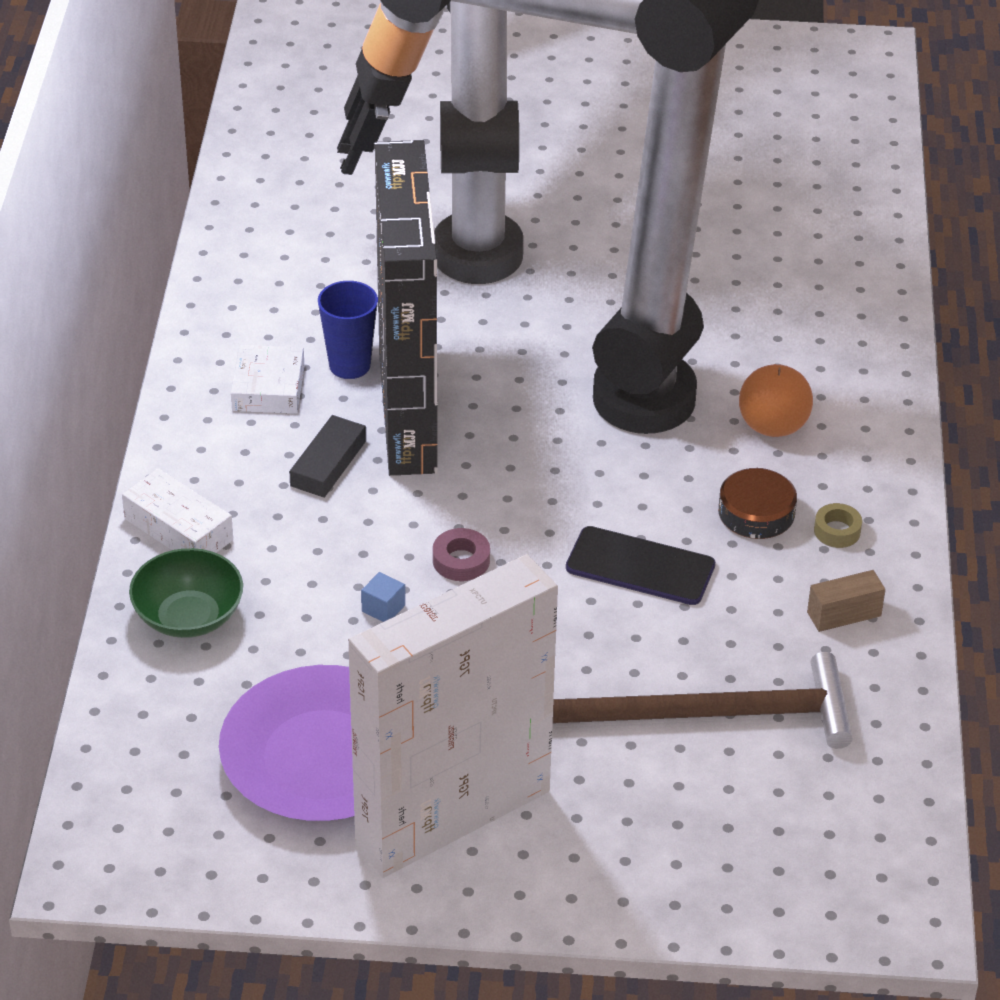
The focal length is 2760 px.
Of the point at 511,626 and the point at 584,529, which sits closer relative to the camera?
the point at 511,626

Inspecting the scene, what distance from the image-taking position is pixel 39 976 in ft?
10.749

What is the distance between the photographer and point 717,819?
274.1 centimetres

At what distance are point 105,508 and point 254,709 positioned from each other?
77.8 centimetres

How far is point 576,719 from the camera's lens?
2.816m

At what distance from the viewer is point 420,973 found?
141.96 inches

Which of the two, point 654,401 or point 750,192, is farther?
point 750,192

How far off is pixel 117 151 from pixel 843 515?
41.62 inches

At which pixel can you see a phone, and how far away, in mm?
[641, 565], 2984 mm

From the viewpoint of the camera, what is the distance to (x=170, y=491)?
3.013 metres

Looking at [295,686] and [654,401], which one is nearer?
[295,686]

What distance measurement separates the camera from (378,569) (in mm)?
2986

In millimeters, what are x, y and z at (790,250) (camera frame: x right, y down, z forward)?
(357, -307, 3392)

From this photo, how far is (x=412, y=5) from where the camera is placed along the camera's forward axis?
2950mm

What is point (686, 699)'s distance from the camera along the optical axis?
2822 mm

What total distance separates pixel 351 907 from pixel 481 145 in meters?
0.983

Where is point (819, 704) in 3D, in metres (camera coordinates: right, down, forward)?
(0.327, 0.210, 2.828)

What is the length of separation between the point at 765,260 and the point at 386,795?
105.7 cm
